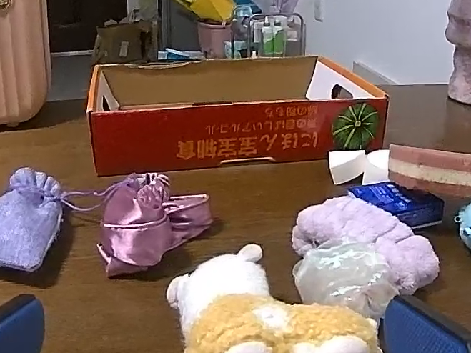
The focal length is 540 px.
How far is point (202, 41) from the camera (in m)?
3.118
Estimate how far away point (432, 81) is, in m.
1.335
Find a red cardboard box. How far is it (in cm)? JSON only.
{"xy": [192, 113], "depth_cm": 54.7}
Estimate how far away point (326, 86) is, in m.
0.746
